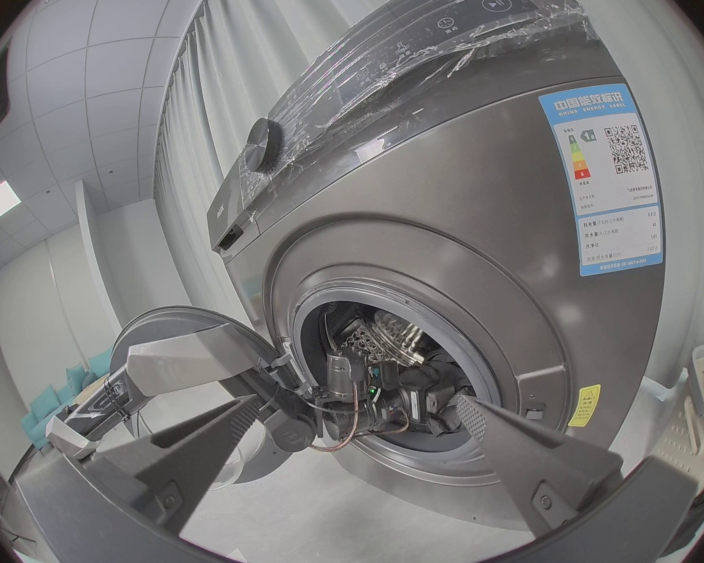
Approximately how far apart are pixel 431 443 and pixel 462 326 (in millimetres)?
257

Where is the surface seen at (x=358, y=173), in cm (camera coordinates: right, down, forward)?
(0.5, -8.5, 15.9)

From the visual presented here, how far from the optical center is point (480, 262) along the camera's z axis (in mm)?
136

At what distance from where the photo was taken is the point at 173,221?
2.205 m

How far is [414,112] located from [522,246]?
0.111 metres

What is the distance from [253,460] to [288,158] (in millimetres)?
565

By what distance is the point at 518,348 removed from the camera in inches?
5.53

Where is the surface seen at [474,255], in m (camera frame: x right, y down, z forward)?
(0.086, -0.019, 0.137)

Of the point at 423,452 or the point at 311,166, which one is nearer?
the point at 311,166

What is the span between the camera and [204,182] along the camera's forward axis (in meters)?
1.222

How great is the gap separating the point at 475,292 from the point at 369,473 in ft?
1.855

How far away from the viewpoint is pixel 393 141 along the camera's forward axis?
0.133 meters

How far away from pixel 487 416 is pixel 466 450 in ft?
0.773

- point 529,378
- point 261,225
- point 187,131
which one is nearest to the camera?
point 529,378

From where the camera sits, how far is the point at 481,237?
0.127m

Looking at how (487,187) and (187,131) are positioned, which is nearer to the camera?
(487,187)

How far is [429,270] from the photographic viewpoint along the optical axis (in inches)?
6.53

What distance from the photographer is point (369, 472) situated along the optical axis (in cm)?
42.4

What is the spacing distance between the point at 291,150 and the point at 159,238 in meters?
4.172

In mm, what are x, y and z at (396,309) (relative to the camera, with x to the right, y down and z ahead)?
(42, 26, 195)

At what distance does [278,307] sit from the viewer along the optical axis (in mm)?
349

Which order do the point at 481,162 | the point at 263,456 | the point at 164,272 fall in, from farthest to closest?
the point at 164,272 → the point at 263,456 → the point at 481,162
